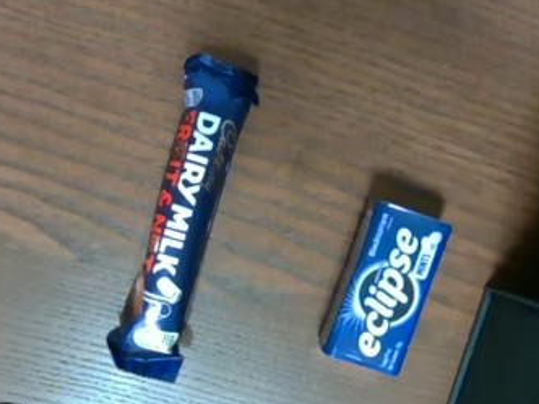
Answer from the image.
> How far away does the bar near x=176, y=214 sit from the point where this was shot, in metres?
0.229 m
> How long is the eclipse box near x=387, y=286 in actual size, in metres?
0.076 m
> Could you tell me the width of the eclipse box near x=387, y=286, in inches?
1.6 in
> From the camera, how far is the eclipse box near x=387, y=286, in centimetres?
24.4 cm
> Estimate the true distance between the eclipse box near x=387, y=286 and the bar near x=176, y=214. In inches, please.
4.0 in
